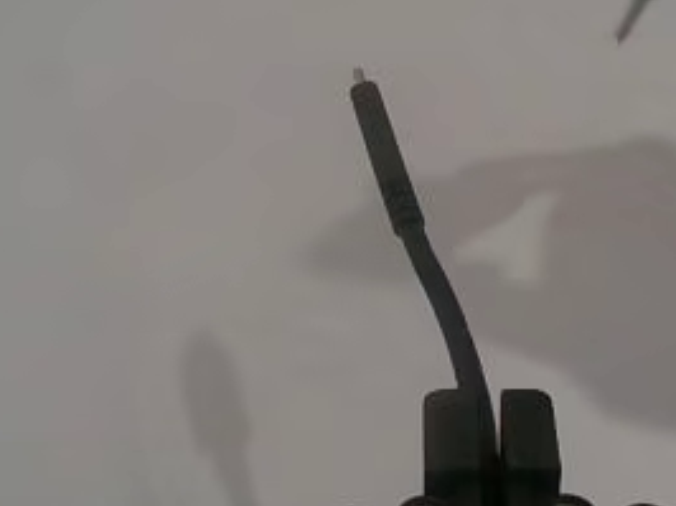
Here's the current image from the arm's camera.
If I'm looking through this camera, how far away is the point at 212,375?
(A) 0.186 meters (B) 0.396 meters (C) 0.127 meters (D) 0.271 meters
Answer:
(D) 0.271 meters
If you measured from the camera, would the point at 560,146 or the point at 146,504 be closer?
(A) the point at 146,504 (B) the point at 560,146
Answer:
(A) the point at 146,504
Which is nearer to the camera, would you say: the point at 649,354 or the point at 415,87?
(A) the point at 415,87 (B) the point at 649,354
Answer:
(B) the point at 649,354
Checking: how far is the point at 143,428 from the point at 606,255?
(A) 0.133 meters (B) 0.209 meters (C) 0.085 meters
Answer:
(A) 0.133 meters
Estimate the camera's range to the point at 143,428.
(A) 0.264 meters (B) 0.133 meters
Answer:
(A) 0.264 meters
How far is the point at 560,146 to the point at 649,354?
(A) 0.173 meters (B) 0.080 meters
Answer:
(B) 0.080 meters
